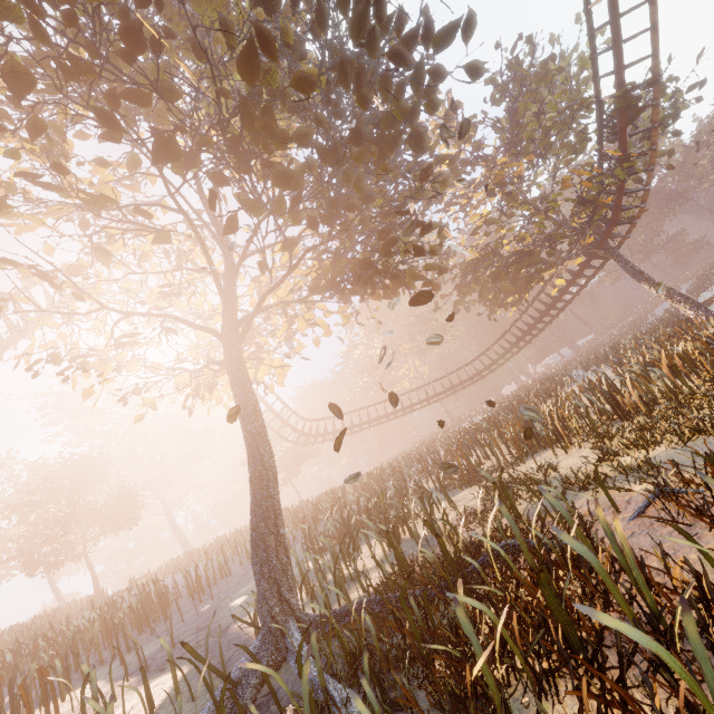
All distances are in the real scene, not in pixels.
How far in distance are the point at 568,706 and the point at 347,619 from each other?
3.12m

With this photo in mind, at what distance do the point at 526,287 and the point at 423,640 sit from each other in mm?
20831

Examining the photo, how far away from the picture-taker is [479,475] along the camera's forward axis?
36.7 feet

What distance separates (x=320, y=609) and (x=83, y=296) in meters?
6.50

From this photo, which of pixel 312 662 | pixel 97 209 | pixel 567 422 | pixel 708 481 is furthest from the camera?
pixel 567 422

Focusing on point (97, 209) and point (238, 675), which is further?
point (97, 209)

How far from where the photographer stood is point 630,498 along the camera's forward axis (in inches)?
205

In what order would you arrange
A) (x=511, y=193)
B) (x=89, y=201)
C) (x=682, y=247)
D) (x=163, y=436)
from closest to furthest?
1. (x=89, y=201)
2. (x=511, y=193)
3. (x=163, y=436)
4. (x=682, y=247)

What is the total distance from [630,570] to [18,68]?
342 inches

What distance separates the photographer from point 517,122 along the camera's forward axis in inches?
823

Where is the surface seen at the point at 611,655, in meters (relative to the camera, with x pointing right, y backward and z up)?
(1.98, -2.77, -2.31)

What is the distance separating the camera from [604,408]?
11.1 metres

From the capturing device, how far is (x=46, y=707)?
22.2 ft

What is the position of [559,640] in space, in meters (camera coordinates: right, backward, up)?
(1.45, -2.56, -2.04)

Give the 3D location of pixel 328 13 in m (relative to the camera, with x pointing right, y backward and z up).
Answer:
(-0.39, -4.85, 4.66)

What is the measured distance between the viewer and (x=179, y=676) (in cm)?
643

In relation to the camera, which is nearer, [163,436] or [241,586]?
[241,586]

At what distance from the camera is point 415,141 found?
6.30 m

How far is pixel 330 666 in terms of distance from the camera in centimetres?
432

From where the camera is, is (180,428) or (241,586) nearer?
(241,586)

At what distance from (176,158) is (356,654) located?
6.89 m

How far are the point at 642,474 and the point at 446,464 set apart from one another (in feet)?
10.2

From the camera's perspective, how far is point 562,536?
2.88m
